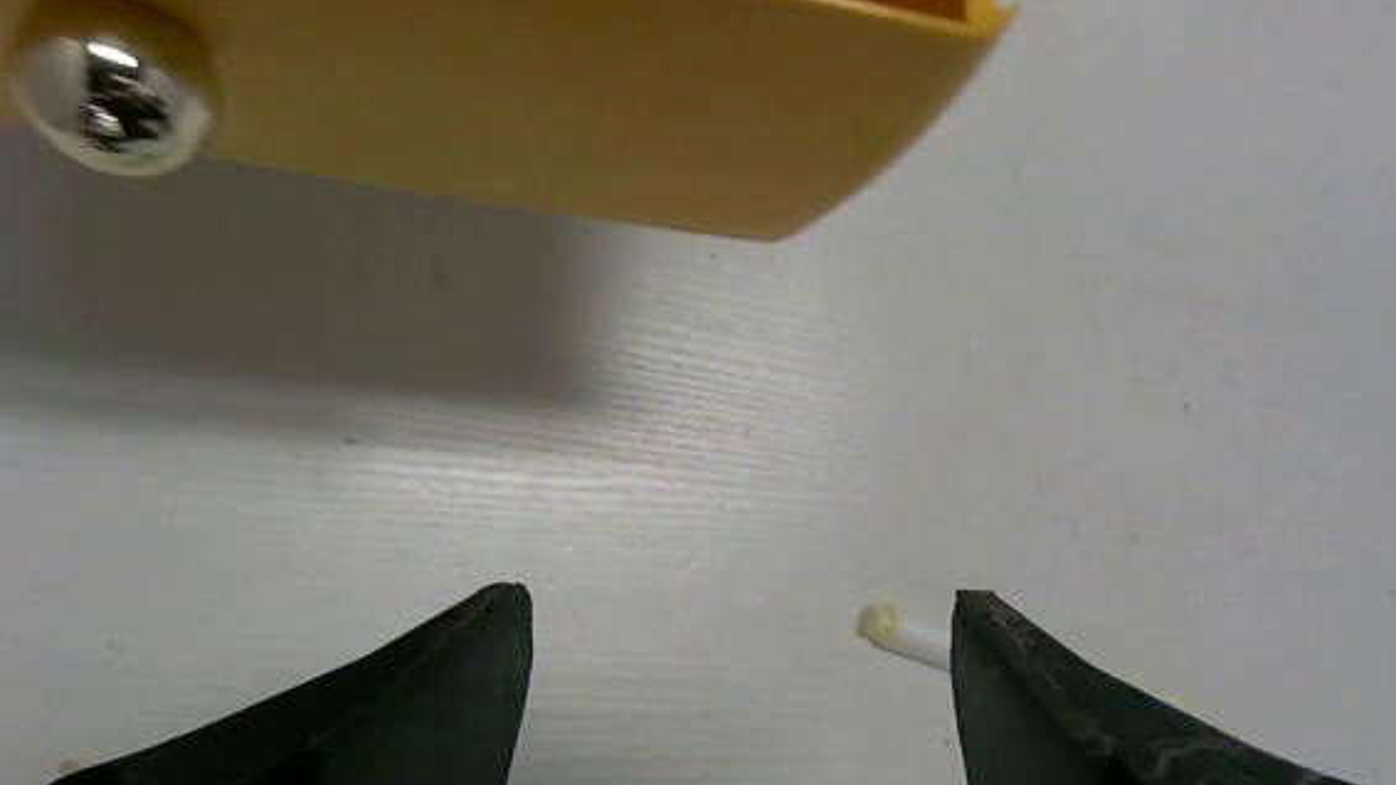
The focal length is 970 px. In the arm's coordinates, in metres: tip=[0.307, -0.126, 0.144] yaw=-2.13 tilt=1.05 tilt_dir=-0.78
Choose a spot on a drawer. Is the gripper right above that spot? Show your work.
Drawer: at (709, 65)
Where the gripper would land: (583, 612)
Offset right in the picture: about -0.013 m (measured parallel to the ground, though from here the point appears right of the landing spot)
Offset up in the picture: about 0.072 m
Picture right, in the arm's axes = (cos(yaw), sin(yaw)) = (cos(-2.13), sin(-2.13)) = (-0.531, -0.848)
Picture up, in the arm's axes = (-sin(yaw), cos(yaw)) = (0.848, -0.531)
Move = offset right * picture right + offset up * picture up = -0.013 * (-0.531, -0.848) + 0.072 * (0.848, -0.531) = (0.068, -0.027) m
New position = tip + move = (0.307, -0.126) + (0.068, -0.027) = (0.375, -0.153) m
Length of the move = sqrt(0.068^2 + (-0.027)^2) = 0.073 m
Lined up (within 0.02 m)? 0.073 >= 0.02, so no
